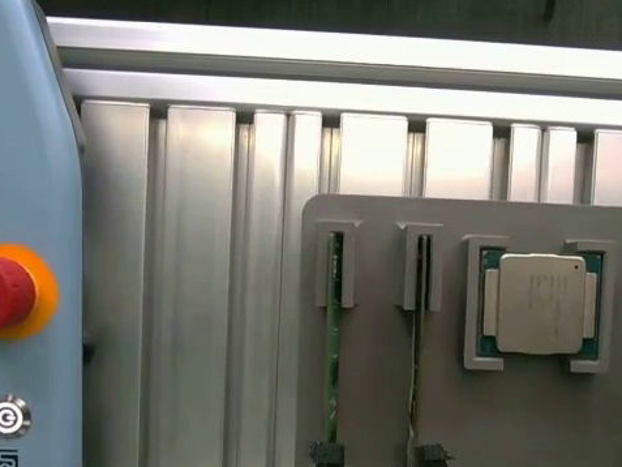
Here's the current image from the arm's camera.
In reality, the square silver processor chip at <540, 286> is 3.7cm wide.
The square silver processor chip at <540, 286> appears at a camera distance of 22.1cm.
